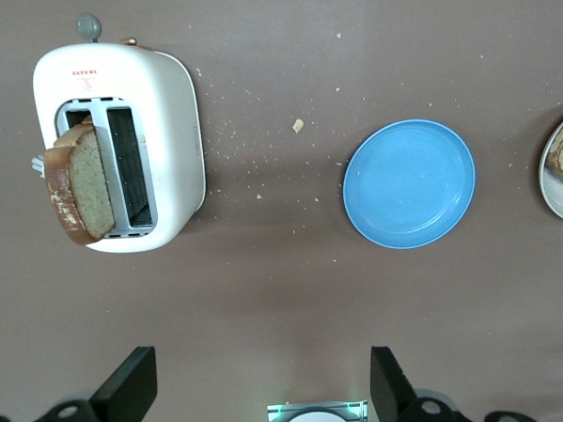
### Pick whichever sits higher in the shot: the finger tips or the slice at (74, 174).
the slice at (74, 174)

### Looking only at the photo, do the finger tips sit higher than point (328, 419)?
yes

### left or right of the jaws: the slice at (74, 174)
left

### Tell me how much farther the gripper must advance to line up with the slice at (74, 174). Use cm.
17.2

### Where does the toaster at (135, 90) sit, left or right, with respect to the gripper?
left

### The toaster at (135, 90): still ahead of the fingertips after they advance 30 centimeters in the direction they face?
no

